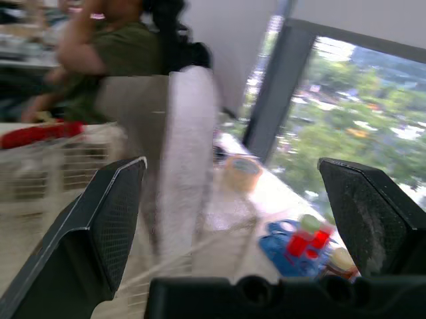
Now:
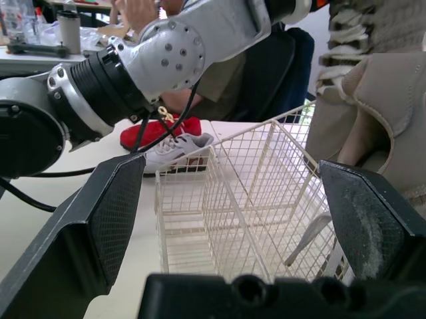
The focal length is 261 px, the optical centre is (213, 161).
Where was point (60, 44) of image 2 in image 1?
out of view
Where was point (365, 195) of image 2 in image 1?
on the gripper
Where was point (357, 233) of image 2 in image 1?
on the gripper
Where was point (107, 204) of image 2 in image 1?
on the gripper
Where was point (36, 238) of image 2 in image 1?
on the gripper
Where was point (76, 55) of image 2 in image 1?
out of view
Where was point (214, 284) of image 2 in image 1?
on the gripper
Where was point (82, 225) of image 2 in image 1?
on the gripper
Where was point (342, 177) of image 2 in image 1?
on the gripper
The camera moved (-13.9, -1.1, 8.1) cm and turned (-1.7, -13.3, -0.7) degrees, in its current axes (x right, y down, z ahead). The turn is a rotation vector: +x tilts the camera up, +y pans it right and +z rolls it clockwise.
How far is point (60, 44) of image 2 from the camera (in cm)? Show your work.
Match in image 1: out of view, so can't triangulate
Estimated depth: about 88.8 cm
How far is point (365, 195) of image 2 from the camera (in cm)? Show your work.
Match in image 1: it moves with the camera, so can't triangulate
Estimated depth: about 7.3 cm
